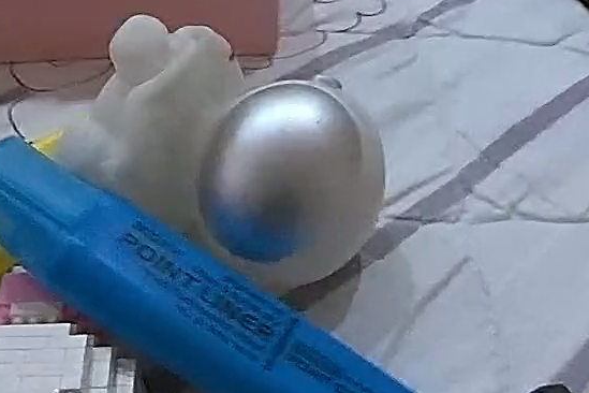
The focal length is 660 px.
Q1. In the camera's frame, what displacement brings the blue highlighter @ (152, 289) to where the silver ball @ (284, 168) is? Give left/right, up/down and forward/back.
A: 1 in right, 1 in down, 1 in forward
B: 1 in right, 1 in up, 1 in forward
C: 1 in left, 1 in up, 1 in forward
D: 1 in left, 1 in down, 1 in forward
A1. B: 1 in right, 1 in up, 1 in forward

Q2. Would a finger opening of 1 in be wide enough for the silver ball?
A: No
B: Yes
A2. A: No

